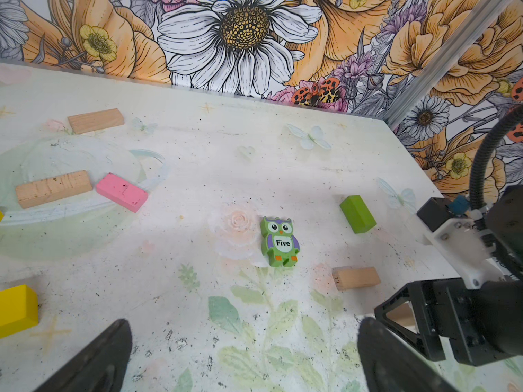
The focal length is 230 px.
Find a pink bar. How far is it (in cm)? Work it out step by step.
Location: (122, 191)
Edges: (100, 180), (143, 203)
Size in the image = sqrt((143 - 100)^2 + (203 - 180)^2) = 49 px
Actual size: about 6.4 cm
Distance from the camera = focal length * actual size / size in the image = 230 * 6.4 / 49 = 30.0 cm
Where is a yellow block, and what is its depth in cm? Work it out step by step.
Location: (9, 310)
Edges: (2, 291), (15, 333)
Size in the image = sqrt((15 - 2)^2 + (333 - 291)^2) = 44 px
Actual size: about 3.9 cm
Distance from the camera = focal length * actual size / size in the image = 230 * 3.9 / 44 = 20.4 cm
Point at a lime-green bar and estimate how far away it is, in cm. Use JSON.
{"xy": [357, 213], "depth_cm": 42.1}
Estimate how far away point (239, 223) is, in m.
0.365
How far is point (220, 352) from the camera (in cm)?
26.2
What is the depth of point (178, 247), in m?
0.315
